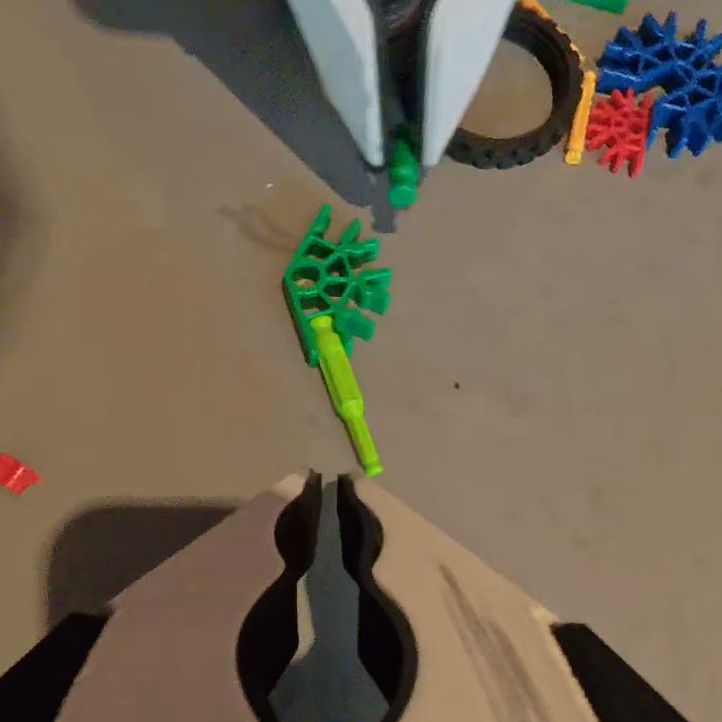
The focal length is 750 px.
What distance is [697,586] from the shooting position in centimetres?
15.7

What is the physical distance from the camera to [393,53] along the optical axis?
0.685 feet

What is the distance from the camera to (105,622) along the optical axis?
8.9cm

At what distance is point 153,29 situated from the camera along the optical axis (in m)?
0.213

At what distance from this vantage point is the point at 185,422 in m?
0.164

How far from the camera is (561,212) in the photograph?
19.9 centimetres

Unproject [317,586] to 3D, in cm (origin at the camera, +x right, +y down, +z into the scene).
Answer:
(-0.9, 4.7, 14.9)

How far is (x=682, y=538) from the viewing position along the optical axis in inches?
6.36

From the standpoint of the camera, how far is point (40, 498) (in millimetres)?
153

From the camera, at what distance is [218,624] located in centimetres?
8.9
